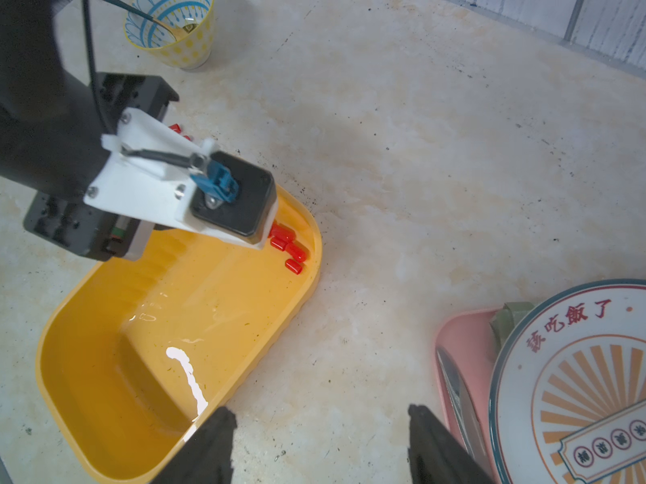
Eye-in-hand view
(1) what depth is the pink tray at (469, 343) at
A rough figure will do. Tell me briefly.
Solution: About 231 mm.
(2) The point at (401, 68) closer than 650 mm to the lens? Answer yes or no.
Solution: Yes.
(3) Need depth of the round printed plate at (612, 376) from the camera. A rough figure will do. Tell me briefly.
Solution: Estimated at 199 mm.
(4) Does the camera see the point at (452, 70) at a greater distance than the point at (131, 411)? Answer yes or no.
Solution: Yes.
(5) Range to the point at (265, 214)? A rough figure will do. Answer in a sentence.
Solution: I'd estimate 134 mm.
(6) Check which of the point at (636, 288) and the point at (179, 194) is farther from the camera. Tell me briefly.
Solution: Probably the point at (636, 288).
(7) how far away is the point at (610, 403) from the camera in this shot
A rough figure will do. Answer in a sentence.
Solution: Its depth is about 195 mm.
